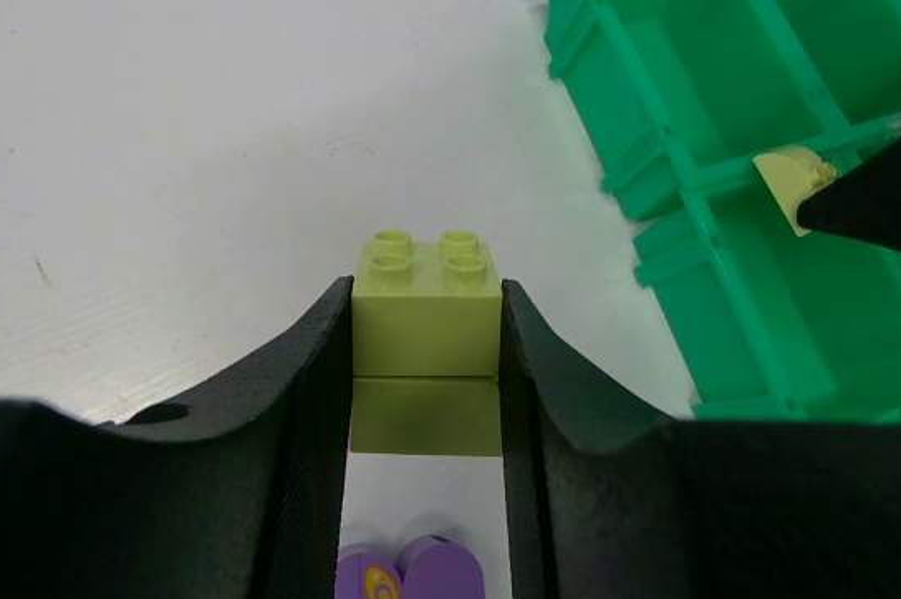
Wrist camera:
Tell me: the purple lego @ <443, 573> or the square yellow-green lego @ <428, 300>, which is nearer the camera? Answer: the square yellow-green lego
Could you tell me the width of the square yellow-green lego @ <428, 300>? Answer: ~30 mm
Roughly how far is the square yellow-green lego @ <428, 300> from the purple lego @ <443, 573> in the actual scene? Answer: ~218 mm
